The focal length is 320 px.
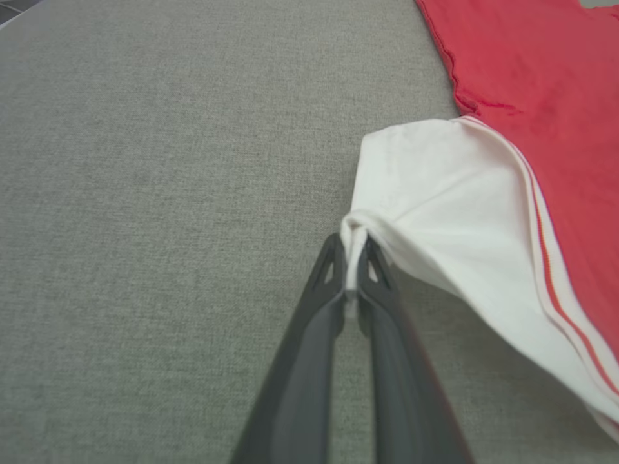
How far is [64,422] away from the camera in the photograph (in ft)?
0.403

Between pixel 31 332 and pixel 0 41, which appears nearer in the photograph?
pixel 31 332

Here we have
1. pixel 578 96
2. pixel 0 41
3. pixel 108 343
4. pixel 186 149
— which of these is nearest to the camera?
pixel 108 343

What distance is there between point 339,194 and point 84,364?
0.427ft

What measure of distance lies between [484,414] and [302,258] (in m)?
0.100

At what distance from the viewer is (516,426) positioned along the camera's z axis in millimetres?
120

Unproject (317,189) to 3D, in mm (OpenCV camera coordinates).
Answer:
(4, -22, 163)

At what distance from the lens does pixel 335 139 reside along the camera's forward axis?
0.588 feet

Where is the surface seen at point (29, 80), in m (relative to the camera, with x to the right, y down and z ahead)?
(-0.186, -0.101, 0.213)

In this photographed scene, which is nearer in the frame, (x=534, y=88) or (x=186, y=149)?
(x=186, y=149)

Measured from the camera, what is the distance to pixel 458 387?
0.414ft

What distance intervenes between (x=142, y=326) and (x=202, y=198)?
0.063m

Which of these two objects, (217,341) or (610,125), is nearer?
(217,341)

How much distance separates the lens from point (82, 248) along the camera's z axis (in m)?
0.150

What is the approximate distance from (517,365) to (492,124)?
0.140 metres

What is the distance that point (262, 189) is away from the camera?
16.3 centimetres

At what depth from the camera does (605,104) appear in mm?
198

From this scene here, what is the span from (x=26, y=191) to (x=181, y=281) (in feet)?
0.322

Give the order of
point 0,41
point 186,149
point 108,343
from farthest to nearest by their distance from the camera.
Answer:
point 0,41 > point 186,149 > point 108,343

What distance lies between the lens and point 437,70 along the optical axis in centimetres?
21.5

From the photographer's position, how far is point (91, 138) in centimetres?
18.1

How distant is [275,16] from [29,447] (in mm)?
298

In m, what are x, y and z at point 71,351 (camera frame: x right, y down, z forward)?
(-0.095, 0.048, 0.132)
